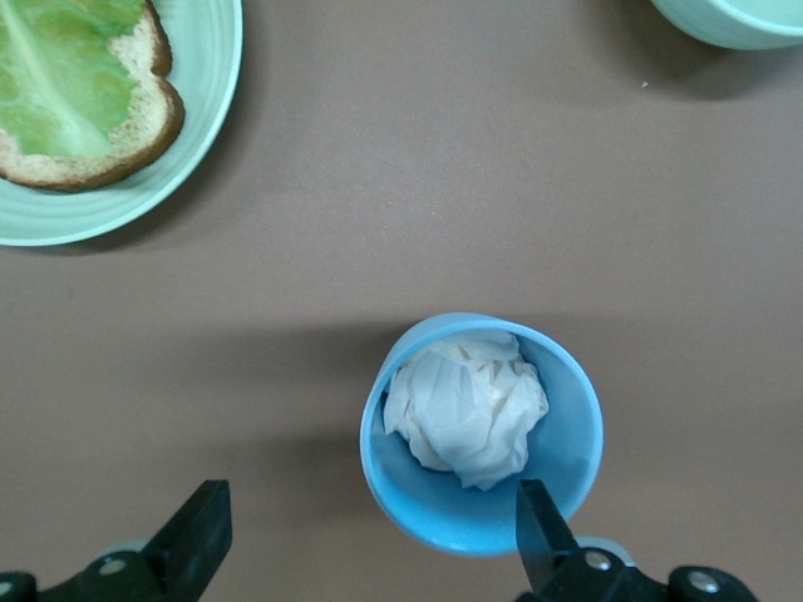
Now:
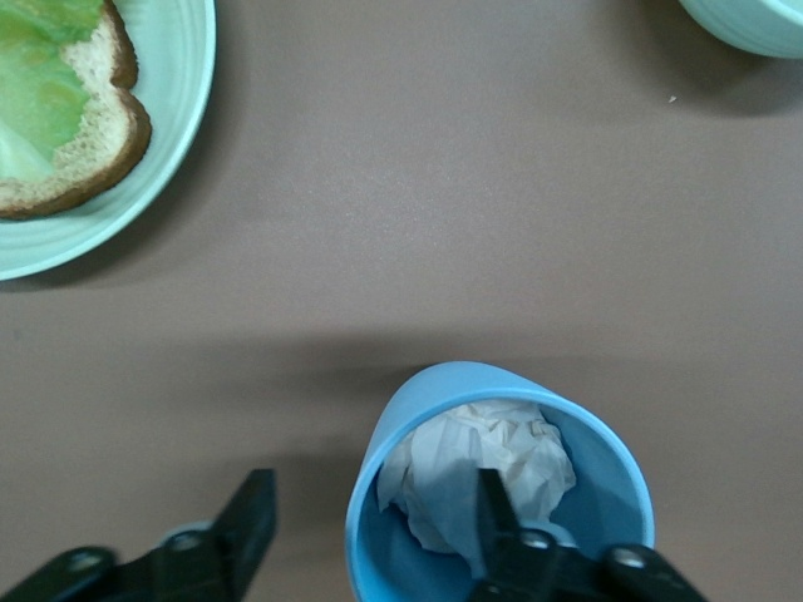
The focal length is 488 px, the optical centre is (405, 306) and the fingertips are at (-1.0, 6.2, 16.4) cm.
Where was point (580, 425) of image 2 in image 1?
[552, 360]
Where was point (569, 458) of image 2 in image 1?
[543, 390]
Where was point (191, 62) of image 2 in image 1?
[219, 51]
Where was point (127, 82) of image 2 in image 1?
[164, 70]
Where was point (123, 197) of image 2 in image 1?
[161, 172]
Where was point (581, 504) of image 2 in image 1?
[552, 429]
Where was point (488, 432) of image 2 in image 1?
[477, 371]
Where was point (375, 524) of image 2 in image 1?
[384, 446]
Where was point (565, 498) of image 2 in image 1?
[539, 423]
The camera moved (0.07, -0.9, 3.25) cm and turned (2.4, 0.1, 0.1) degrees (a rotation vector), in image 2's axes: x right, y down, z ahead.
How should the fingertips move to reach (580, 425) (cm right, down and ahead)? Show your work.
Match in image 1: (552, 360)
Lens distortion: small
With the camera's turn undone = (552, 360) rotated by (-2.4, -0.1, -0.1) degrees = (552, 381)
Disparity in y = 381 − 425 = -44 px
Pixels from centre = 381 − 306 = 75 px
Depth = (focal length × move down − pixels from centre × move ahead) ÷ disparity = (488 × (-0.9) − 75 × 3.25) ÷ (-44) = (-439.2 − 243.75) ÷ (-44) = -682.95 ÷ (-44) = 15.5 cm
Right of the camera = (x − centre x) × depth ÷ focal length = (580 − 405) × 15.5 ÷ 488 = 5.6 cm
Down from the camera = (y − centre y) × depth ÷ focal length = (425 − 306) × 15.5 ÷ 488 = 3.8 cm
From the fingertips = (right, down, depth) − fingertips = (5.6, 3.8, 15.5) − (-1.0, 6.2, 16.4) = (6.6, -2.4, -0.9) cm
Between the fingers? no
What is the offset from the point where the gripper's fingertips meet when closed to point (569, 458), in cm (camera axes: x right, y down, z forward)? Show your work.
Match in image 1: (543, 390)
Lens distortion: small
With the camera's turn undone = (543, 390) rotated by (-2.4, -0.1, -0.1) degrees = (543, 411)
Disparity in y = 411 − 458 = -47 px
Pixels from centre = 411 − 306 = 105 px
Depth = (focal length × move down − pixels from centre × move ahead) ÷ disparity = (488 × (-0.9) − 105 × 3.25) ÷ (-47) = (-439.2 − 341.25) ÷ (-47) = -780.45 ÷ (-47) = 16.6 cm
Right of the camera = (x − centre x) × depth ÷ focal length = (569 − 405) × 16.6 ÷ 488 = 5.6 cm
Down from the camera = (y − centre y) × depth ÷ focal length = (458 − 306) × 16.6 ÷ 488 = 5.2 cm
From the fingertips = (right, down, depth) − fingertips = (5.6, 5.2, 16.6) − (-1.0, 6.2, 16.4) = (6.6, -1.0, 0.2) cm
Between the fingers? no
